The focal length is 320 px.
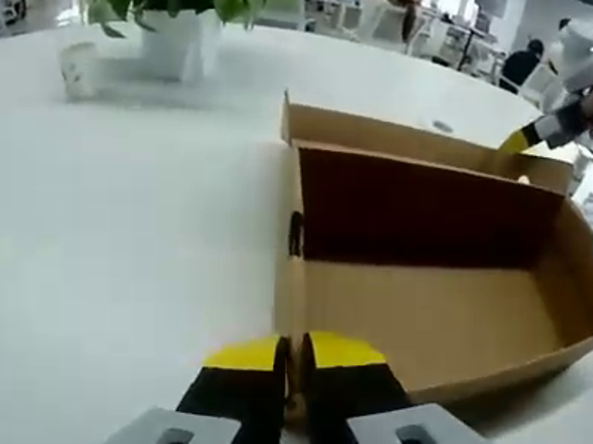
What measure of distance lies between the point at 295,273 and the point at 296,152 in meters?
0.083

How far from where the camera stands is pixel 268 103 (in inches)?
17.52

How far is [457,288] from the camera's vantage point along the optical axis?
0.780 feet

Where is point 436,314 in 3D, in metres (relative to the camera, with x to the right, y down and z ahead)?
(0.107, 0.072, 0.217)

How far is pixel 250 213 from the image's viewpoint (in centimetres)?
27.9

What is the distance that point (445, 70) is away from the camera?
35.07 inches

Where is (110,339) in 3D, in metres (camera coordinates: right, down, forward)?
(-0.123, 0.081, 0.173)

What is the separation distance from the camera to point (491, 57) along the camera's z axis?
10.413ft

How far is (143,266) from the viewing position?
219 mm

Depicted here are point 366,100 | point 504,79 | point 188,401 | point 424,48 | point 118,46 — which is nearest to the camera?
point 188,401

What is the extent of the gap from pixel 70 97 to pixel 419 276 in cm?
55.4

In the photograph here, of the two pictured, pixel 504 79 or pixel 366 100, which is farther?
pixel 504 79

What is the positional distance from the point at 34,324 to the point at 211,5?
457 mm

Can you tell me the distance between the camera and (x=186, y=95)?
0.429 m

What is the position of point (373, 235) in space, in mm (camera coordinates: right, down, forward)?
(61, 11, 246)

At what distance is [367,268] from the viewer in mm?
240

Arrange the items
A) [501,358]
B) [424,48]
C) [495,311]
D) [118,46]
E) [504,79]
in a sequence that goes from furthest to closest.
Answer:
[424,48]
[504,79]
[118,46]
[495,311]
[501,358]

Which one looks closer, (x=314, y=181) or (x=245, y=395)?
(x=245, y=395)

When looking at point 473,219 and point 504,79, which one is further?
point 504,79

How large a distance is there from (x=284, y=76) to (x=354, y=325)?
19.17 inches

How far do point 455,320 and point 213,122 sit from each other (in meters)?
0.353

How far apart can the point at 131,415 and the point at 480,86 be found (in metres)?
1.165

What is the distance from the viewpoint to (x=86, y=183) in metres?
0.268
